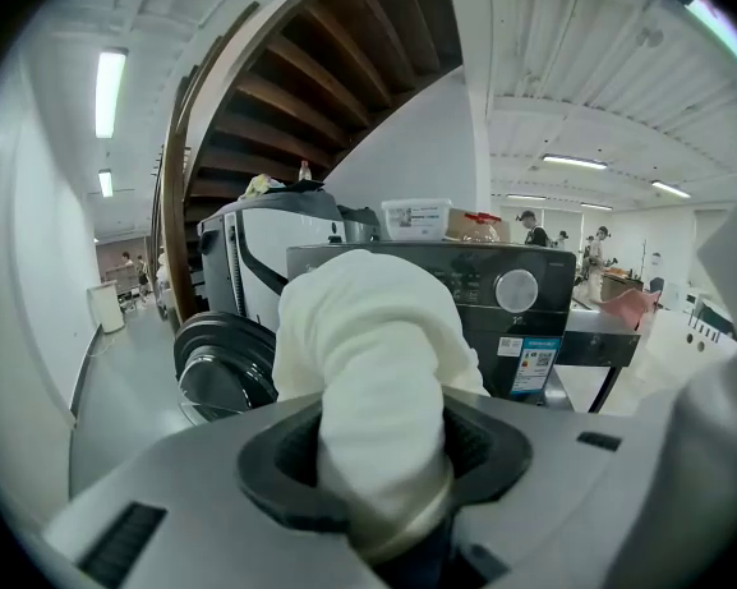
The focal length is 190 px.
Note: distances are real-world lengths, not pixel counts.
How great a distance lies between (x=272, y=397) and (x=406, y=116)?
2195 millimetres

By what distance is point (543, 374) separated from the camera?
0.826 ft

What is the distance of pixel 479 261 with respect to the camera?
0.851 ft

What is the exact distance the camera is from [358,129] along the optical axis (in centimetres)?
149.8

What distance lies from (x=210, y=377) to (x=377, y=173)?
1.905 metres

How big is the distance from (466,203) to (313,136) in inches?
57.09

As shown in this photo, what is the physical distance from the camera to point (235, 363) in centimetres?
41.8

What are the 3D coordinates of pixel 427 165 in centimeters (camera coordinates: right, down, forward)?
(51.1, -114.5, 145.9)

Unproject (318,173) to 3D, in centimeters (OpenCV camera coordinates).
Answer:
(-54.4, -129.1, 182.0)

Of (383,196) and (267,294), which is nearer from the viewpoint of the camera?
(267,294)

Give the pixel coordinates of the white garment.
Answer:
(376,357)

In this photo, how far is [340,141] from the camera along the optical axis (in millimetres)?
1500

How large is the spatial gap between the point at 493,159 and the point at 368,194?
330.6cm

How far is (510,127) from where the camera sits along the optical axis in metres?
1.825

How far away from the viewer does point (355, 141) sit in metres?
1.574

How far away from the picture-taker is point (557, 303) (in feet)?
0.732

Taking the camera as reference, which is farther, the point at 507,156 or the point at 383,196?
the point at 507,156

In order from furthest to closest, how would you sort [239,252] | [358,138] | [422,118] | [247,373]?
[358,138] > [422,118] > [239,252] > [247,373]
